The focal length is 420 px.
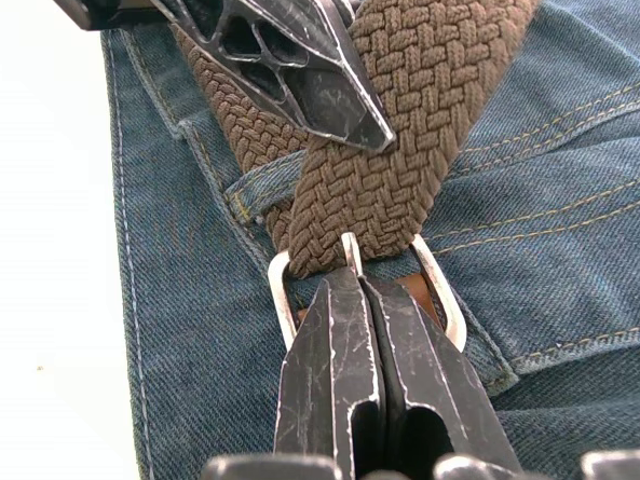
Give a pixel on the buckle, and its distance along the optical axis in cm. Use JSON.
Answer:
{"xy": [278, 302], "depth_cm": 10.7}

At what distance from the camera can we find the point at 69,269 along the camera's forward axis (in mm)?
129

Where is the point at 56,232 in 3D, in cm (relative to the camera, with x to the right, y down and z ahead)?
(-8.4, -0.2, 13.6)

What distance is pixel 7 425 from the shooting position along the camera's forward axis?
109mm

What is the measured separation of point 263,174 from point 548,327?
3.39 inches

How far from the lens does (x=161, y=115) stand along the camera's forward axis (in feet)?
0.509

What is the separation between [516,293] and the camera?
10.5 cm

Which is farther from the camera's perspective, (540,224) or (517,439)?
(540,224)

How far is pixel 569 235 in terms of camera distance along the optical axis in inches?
4.40

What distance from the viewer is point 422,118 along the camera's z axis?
91mm

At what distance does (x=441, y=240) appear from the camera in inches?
4.55

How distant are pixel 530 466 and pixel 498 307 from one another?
3.5 centimetres

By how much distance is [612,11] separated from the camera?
0.166m

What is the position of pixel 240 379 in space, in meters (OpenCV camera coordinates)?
(-0.019, 0.034, 0.105)

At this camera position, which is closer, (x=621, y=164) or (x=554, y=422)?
(x=554, y=422)

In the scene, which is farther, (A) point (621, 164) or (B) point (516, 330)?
(A) point (621, 164)

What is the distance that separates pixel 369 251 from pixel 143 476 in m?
0.074
